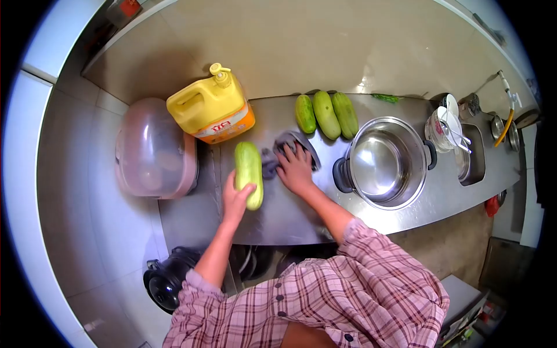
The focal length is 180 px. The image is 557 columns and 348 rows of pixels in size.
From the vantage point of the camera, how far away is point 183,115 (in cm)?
41.5

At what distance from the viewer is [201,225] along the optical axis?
63.2 cm

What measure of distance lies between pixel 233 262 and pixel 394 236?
1.402 meters

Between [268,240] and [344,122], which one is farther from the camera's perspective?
[268,240]

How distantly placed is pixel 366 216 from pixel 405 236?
4.008 feet

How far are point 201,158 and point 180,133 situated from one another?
0.150 m

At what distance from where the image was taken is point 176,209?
653 millimetres

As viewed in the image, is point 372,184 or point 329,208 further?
point 372,184

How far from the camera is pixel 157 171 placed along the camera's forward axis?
52.4 cm

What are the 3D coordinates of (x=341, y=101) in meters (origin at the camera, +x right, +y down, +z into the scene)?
(0.212, -0.207, 0.540)

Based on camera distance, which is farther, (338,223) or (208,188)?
(208,188)

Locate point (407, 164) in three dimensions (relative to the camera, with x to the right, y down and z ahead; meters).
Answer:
(0.446, 0.002, 0.496)

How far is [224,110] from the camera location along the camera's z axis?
44.3 cm

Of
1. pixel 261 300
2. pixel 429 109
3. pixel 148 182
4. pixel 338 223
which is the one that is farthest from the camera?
pixel 429 109

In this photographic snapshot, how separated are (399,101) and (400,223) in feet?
1.575

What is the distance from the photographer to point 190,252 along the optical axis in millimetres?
611

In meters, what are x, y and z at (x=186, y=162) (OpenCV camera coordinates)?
(-0.298, -0.004, 0.535)

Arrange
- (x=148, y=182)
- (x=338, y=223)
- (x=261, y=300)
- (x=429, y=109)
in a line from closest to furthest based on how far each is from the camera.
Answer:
(x=261, y=300)
(x=338, y=223)
(x=148, y=182)
(x=429, y=109)

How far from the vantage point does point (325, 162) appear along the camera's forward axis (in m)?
0.580

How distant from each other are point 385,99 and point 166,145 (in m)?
0.824

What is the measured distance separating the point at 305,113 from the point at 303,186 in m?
0.232

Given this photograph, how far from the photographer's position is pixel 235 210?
410mm

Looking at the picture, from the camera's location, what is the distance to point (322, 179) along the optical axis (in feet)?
1.892
